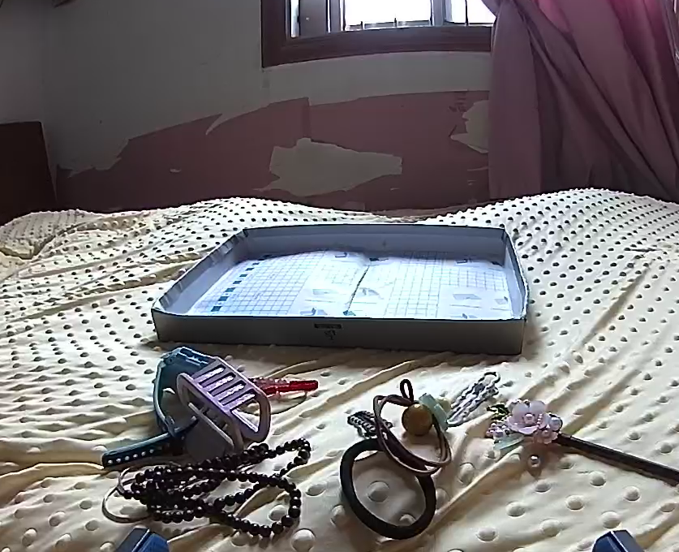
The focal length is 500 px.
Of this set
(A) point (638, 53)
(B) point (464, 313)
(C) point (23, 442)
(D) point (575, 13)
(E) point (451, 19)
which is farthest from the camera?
(E) point (451, 19)

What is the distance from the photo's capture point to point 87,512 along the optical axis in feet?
0.754

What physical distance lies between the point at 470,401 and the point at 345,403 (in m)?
0.085

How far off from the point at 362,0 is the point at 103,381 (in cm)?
139.4

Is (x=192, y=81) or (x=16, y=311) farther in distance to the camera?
(x=192, y=81)

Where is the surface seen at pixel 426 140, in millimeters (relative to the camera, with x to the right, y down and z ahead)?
(225, -373, 1313)

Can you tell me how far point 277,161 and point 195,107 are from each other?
1.069 feet

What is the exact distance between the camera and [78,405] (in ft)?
1.075

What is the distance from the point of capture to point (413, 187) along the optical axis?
4.429ft

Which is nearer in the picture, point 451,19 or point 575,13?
point 575,13

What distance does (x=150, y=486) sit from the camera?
24.0 cm

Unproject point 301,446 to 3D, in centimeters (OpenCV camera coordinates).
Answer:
(-2.3, 9.7, 27.3)

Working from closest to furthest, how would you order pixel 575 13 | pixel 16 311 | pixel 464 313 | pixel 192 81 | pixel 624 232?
pixel 464 313, pixel 16 311, pixel 624 232, pixel 575 13, pixel 192 81

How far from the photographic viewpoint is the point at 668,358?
0.996 ft

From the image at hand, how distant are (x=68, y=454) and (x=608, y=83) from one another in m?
1.302

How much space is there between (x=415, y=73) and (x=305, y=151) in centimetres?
37.6

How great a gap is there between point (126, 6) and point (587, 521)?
5.987 feet

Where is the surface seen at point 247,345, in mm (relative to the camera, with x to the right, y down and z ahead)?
(-82, 59, 435)

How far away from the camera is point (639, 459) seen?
0.711 ft

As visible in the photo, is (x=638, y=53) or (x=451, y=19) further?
(x=451, y=19)

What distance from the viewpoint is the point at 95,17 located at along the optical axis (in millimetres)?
1447

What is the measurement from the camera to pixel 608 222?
614 millimetres

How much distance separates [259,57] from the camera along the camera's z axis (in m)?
1.369
